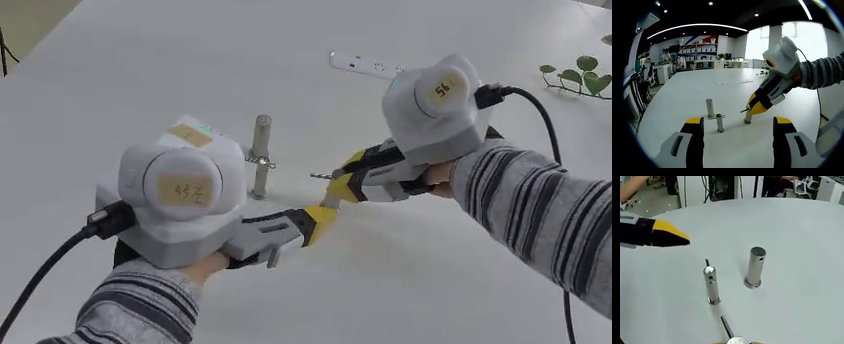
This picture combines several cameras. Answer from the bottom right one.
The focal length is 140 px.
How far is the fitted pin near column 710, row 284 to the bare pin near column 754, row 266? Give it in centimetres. Approximately 6.4 cm.
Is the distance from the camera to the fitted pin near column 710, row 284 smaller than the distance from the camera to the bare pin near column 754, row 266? Yes.
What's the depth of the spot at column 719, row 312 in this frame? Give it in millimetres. Approximately 186 mm.
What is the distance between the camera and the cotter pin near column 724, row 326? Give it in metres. Approximately 0.171 m.
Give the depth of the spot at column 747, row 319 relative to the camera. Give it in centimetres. Approximately 18.0 cm.
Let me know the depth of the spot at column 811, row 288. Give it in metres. Approximately 0.219 m.
